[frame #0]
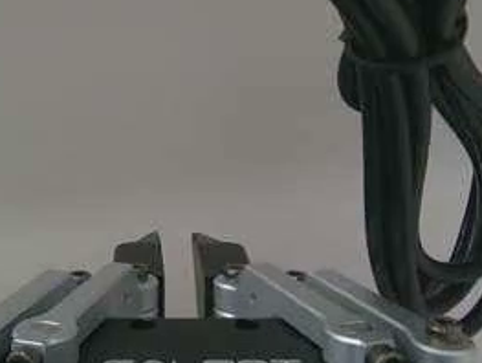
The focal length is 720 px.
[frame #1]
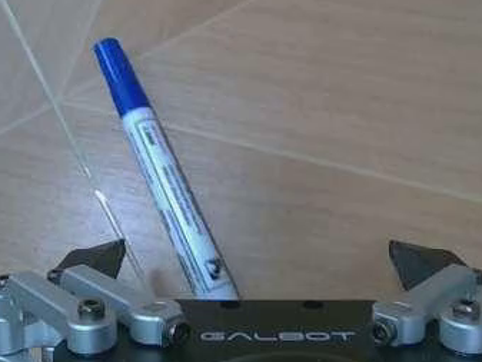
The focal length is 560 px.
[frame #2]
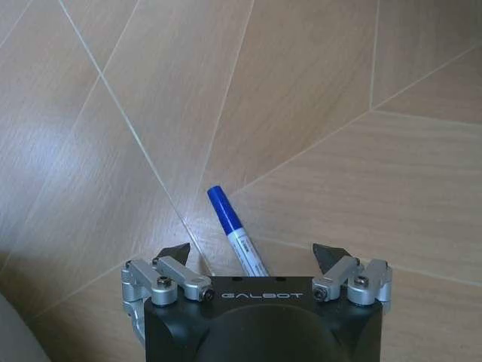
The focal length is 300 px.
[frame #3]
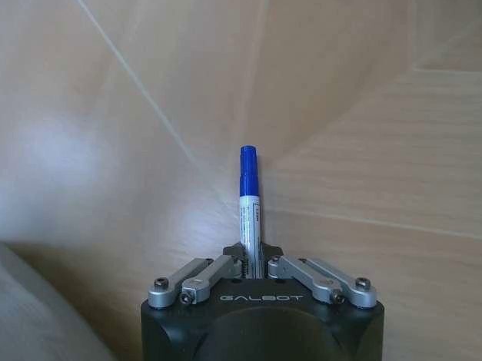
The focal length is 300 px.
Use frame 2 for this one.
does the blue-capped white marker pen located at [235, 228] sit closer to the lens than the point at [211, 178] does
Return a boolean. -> True
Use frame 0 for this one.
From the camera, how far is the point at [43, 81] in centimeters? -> Approximately 38.8 cm.
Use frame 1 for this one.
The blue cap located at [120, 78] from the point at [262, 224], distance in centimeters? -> Roughly 10.5 cm.
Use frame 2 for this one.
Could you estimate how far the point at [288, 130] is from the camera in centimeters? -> Its depth is about 30.8 cm.
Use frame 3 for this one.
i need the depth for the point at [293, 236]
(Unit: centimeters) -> Estimated at 22.5 cm.
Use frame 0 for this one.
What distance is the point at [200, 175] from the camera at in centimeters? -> Estimated at 40.1 cm.
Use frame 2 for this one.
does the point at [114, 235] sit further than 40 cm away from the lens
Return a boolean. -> False
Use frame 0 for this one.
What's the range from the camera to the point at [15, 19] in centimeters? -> Estimated at 37.6 cm.
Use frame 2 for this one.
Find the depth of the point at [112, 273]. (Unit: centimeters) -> 27.8 cm.
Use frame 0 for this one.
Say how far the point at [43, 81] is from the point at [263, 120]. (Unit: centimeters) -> Looks like 12.3 cm.
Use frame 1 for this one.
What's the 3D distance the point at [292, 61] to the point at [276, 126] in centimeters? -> Roughly 3.8 cm in a straight line.
